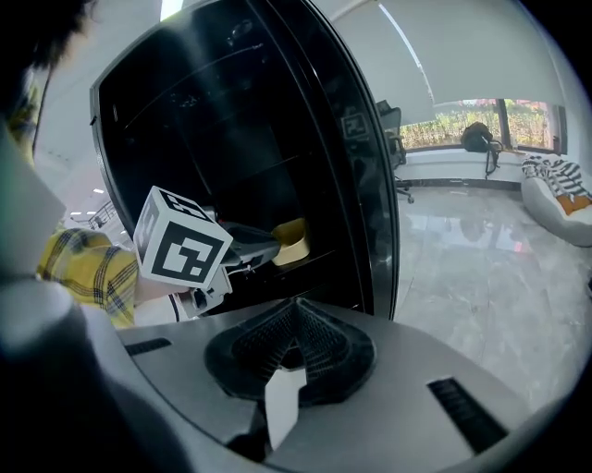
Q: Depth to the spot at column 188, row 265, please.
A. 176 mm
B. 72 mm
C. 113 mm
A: C.
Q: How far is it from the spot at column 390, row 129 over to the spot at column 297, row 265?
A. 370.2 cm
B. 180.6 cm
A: B.
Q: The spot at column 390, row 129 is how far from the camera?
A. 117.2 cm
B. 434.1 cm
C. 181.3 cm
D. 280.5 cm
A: A.
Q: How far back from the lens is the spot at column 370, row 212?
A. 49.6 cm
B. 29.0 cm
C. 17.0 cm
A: C.
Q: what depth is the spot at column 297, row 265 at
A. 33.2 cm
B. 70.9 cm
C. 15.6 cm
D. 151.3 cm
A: A.
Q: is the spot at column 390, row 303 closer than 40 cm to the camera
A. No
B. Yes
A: B.
